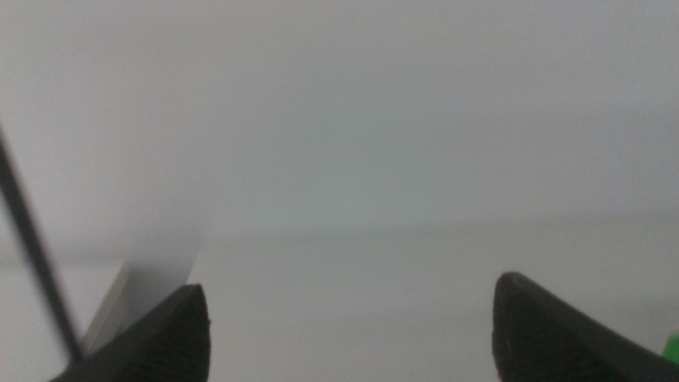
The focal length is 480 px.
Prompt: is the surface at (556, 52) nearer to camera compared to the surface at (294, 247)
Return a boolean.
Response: True

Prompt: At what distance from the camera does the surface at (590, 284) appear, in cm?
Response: About 57.5 centimeters.

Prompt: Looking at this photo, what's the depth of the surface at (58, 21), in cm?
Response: About 56.0 centimeters.

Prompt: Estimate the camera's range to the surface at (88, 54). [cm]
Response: About 57.9 centimeters.

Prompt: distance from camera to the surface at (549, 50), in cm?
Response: About 58.5 centimeters.

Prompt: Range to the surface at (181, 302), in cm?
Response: About 10.3 centimeters.

